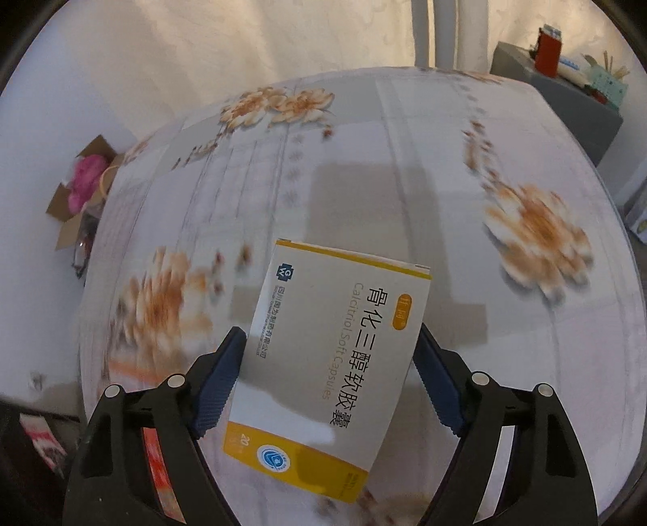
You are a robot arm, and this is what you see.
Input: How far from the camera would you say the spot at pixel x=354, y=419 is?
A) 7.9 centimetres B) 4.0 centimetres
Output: A)
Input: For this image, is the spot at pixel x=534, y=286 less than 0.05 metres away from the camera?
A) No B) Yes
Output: A)
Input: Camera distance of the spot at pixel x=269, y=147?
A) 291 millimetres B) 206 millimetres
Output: B)
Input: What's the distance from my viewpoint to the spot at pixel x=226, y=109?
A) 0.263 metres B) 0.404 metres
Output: A)
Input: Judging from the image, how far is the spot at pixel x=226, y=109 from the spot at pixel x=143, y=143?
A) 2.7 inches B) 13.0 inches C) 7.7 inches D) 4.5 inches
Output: C)
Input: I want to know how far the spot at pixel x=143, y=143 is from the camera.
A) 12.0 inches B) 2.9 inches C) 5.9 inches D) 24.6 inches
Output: A)
